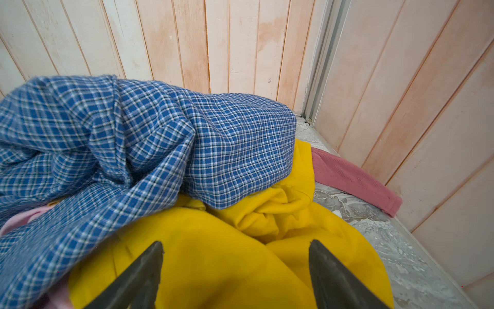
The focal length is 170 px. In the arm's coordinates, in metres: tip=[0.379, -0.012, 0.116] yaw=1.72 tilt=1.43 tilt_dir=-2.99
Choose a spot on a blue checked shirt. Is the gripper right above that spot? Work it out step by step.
Blue checked shirt: pixel (134, 139)
Going straight down, the gripper lands at: (233, 272)
Gap right in the image ~ -0.064 m
Gap up in the image ~ 0.048 m
Image right, in the arm's axes = (cos(yaw), sin(yaw)) = (cos(1.72), sin(1.72)) = (-0.149, 0.989)
Image up, in the arm's axes = (-sin(yaw), cos(yaw)) = (-0.989, -0.149)
Move = gap right * image right + gap up * image up = -0.064 * (-0.149, 0.989) + 0.048 * (-0.989, -0.149) = (-0.038, -0.070) m
Goal = tip + move = (0.379, -0.012) + (-0.038, -0.070) = (0.341, -0.082) m
Length of the move = sqrt((-0.038)**2 + (-0.070)**2) = 0.080 m
Lined up (within 0.02 m)? 0.080 >= 0.02, so no
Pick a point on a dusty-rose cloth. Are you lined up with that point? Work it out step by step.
Dusty-rose cloth: pixel (352, 179)
Going straight down, the gripper lands at: (233, 272)
Gap right in the image ~ 0.183 m
Gap up in the image ~ 0.142 m
Image right, in the arm's axes = (cos(yaw), sin(yaw)) = (cos(1.72), sin(1.72)) = (-0.149, 0.989)
Image up, in the arm's axes = (-sin(yaw), cos(yaw)) = (-0.989, -0.149)
Move = gap right * image right + gap up * image up = 0.183 * (-0.149, 0.989) + 0.142 * (-0.989, -0.149) = (-0.168, 0.160) m
Goal = tip + move = (0.379, -0.012) + (-0.168, 0.160) = (0.211, 0.148) m
Length of the move = sqrt((-0.168)**2 + 0.160**2) = 0.232 m
Lined up (within 0.02 m)? 0.232 >= 0.02, so no
